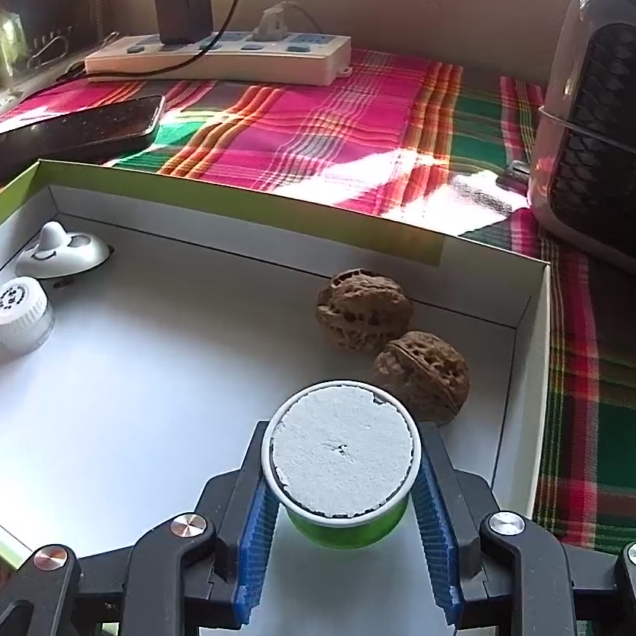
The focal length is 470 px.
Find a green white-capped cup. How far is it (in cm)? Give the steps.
Pixel: (343, 530)
Edges: (261, 464), (419, 464)
Span in pixels = 419 - 261 = 158 px
Physical span ≈ 3.3 cm
Depth = focal length × physical span / span in pixels = 470 × 3.3 / 158 = 9.8 cm
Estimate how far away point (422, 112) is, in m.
0.31
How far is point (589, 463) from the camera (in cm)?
13.7
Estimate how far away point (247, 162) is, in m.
0.25
